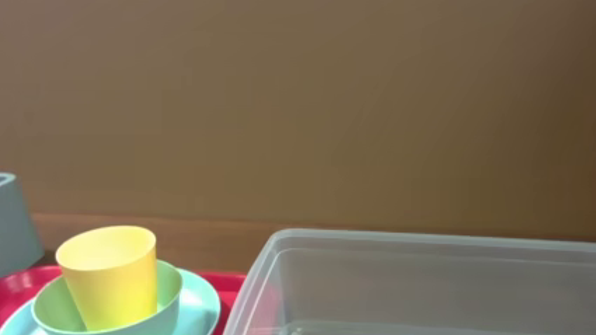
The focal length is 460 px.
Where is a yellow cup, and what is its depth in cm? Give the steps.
Location: (104, 272)
Edge pixels: (67, 286), (154, 268)
Apparent size = sqrt((154 - 67)**2 + (286 - 268)**2) = 89 px
Physical size ~ 6.4 cm
Depth = focal length * physical size / apparent size = 460 * 6.4 / 89 = 33.1 cm
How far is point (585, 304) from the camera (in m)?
0.36
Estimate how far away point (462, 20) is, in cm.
49.9
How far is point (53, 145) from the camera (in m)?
0.62
